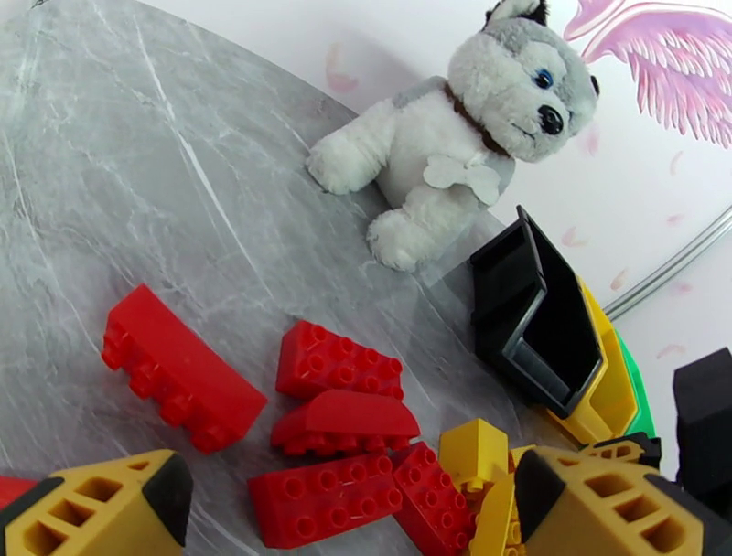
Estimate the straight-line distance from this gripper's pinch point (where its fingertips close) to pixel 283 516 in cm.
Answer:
5.6

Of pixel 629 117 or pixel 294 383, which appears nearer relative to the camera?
pixel 294 383

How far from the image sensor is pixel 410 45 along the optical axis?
1.212 feet

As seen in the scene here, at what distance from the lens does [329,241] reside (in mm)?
261

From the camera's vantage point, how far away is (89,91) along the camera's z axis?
18.4cm

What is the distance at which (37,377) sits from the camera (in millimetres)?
102

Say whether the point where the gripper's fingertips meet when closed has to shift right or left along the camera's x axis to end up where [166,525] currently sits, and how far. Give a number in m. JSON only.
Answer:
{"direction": "left", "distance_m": 0.049}

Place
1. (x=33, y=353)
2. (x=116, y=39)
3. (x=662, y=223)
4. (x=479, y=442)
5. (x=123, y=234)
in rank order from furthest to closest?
(x=662, y=223) > (x=116, y=39) > (x=479, y=442) > (x=123, y=234) > (x=33, y=353)

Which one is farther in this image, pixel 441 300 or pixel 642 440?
pixel 441 300

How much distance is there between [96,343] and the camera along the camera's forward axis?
12.7 centimetres

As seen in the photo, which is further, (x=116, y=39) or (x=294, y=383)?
(x=116, y=39)

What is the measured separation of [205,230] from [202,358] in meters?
0.095

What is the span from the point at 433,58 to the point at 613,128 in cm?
30.3

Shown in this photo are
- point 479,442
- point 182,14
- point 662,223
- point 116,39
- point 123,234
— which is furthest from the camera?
point 662,223

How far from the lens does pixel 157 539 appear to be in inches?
2.61

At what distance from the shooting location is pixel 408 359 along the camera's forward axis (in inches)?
9.72

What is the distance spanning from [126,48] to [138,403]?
29.0cm

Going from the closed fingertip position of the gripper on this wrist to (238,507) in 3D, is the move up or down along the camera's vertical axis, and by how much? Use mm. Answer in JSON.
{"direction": "down", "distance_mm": 40}

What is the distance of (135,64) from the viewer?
228 mm

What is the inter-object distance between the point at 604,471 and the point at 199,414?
12.3cm

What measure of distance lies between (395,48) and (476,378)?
35.7cm

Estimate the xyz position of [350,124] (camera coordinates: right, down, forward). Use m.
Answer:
(-0.003, -0.128, 0.286)

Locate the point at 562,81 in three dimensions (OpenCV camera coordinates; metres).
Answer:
(0.135, -0.133, 0.193)

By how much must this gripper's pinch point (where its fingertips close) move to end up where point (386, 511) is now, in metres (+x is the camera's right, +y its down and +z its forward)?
(0.012, 0.052, 0.059)

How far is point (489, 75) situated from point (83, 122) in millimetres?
257

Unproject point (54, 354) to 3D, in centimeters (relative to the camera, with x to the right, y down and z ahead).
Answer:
(-11.8, 2.7, 11.2)

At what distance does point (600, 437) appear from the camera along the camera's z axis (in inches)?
12.46
